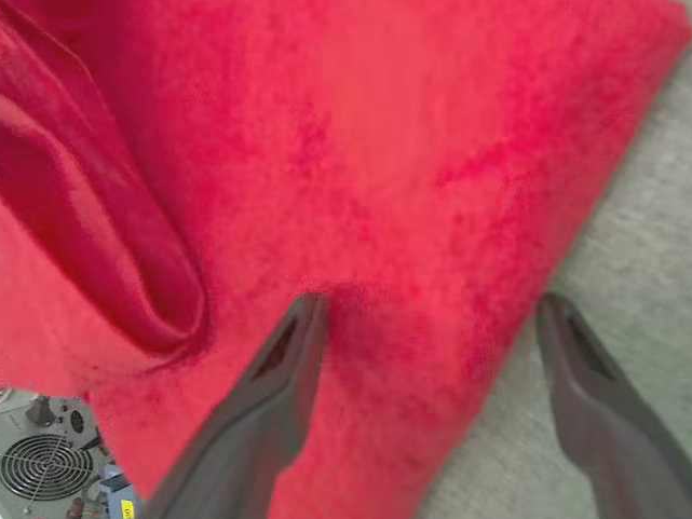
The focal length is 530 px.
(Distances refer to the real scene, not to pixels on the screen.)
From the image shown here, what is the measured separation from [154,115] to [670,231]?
0.431 ft

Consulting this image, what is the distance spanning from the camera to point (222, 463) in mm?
72

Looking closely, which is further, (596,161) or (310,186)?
(310,186)

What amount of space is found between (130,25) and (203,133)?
0.123 ft

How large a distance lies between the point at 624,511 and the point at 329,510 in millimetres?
87

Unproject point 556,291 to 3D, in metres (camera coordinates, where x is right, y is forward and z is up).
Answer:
(0.043, 0.103, -0.006)

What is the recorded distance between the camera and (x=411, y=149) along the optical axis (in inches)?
4.21

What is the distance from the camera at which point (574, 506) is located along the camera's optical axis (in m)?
0.107

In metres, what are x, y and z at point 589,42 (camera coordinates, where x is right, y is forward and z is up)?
(0.040, 0.082, 0.036)

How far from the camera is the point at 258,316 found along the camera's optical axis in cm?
14.0

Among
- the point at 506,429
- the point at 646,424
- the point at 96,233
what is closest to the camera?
the point at 646,424

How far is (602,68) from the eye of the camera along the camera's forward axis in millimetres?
85

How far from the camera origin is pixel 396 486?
126 mm

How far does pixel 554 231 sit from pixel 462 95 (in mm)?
31

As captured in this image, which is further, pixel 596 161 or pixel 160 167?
pixel 160 167

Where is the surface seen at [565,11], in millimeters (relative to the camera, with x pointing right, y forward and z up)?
(35, 82, 40)

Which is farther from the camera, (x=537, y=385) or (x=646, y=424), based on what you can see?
(x=537, y=385)

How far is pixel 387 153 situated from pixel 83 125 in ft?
0.258

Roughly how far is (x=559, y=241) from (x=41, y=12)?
144 mm

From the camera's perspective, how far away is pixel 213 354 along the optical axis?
5.88 inches

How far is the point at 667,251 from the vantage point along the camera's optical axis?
9.1cm

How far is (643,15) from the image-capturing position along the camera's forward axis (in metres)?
0.082

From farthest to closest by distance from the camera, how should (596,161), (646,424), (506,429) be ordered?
(506,429) > (596,161) > (646,424)
